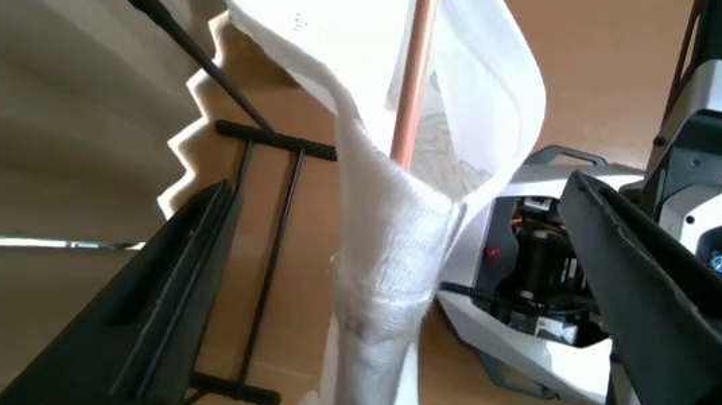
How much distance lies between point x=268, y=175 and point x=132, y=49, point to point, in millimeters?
503
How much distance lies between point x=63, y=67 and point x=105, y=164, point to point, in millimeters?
236
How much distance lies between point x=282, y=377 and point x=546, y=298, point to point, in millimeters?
769
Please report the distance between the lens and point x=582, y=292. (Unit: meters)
0.967
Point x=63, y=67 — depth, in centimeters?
83.7
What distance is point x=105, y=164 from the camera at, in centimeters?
100.1
